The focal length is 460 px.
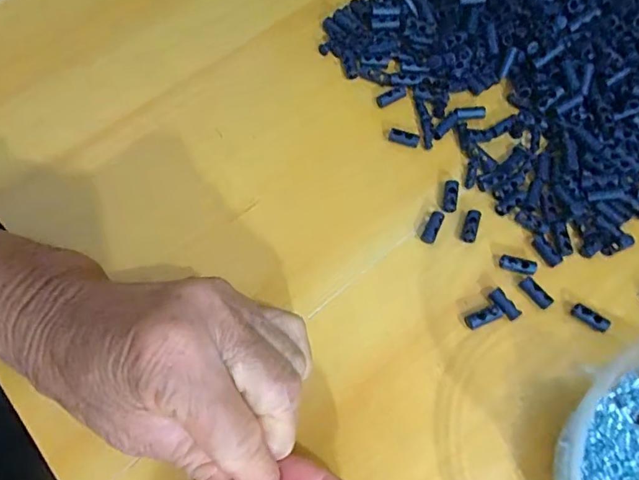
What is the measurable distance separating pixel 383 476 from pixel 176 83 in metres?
0.25

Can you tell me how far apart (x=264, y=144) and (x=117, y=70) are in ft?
0.35

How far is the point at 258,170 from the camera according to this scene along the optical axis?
10.64 inches

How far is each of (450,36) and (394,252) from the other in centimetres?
14.1

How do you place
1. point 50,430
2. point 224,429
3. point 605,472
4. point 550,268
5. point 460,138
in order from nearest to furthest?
point 224,429 → point 605,472 → point 50,430 → point 550,268 → point 460,138

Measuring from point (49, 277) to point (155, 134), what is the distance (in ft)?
0.38

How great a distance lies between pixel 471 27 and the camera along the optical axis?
286 mm

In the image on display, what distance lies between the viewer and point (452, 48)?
282 millimetres

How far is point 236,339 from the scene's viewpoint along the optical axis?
6.68 inches

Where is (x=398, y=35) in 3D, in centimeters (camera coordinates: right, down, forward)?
(5.0, -13.0, 29.2)

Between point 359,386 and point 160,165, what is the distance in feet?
0.56

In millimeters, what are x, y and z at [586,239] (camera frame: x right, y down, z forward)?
(149, 0, 255)

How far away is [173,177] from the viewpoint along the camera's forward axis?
0.27 m

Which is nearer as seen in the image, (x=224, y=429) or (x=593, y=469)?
(x=224, y=429)

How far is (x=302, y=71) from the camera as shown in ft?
0.96

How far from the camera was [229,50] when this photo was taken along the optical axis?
29.9cm

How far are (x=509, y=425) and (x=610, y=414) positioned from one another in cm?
4.4

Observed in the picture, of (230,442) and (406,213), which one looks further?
(406,213)

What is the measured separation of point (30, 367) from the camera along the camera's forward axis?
17.6 cm

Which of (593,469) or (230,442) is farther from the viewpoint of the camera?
(593,469)

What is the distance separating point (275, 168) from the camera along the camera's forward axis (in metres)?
0.27

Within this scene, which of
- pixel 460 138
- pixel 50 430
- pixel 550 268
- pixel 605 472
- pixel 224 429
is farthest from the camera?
pixel 460 138

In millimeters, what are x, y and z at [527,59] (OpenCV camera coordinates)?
(128, -111, 283)
